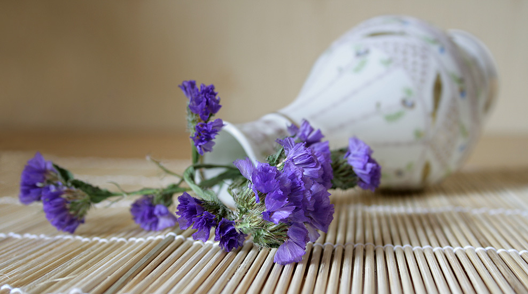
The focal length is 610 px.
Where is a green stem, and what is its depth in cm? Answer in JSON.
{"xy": [164, 168], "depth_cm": 26.3}
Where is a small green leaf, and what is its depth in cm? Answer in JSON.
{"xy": [92, 191], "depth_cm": 27.3}
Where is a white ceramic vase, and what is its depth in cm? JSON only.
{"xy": [386, 101], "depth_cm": 32.9}
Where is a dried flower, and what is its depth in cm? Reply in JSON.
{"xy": [363, 164], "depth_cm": 25.5}
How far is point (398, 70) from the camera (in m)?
0.333
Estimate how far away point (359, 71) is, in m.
0.338
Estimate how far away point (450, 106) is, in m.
0.331
